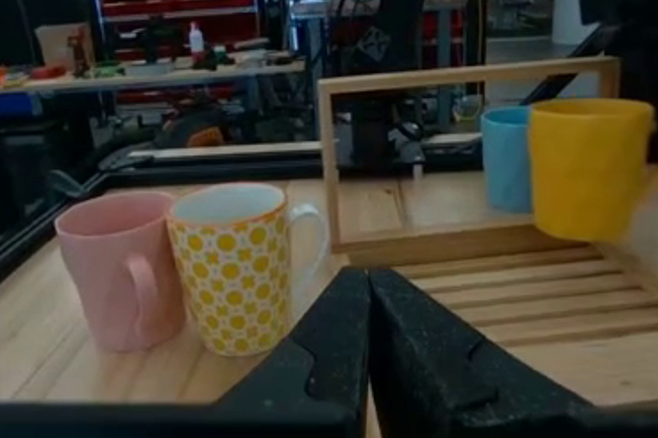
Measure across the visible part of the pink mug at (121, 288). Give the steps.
Actual size ≈ 12.3 cm
Edge pixels: (113, 195), (127, 352)
Apparent size = √((127 - 113)² + (352 - 195)²) = 158 px
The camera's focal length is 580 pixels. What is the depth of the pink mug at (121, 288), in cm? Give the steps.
Depth = focal length × actual size / apparent size = 580 × 12.3 / 158 = 45.2 cm
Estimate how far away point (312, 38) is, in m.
2.888
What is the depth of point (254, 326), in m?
0.402
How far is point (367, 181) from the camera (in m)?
0.752
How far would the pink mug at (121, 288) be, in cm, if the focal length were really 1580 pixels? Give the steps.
Depth = focal length × actual size / apparent size = 1580 × 12.3 / 158 = 123.0 cm
